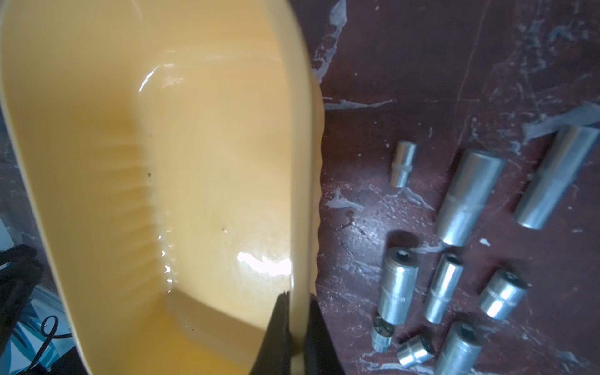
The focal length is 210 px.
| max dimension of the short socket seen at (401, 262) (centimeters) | 5.1 |
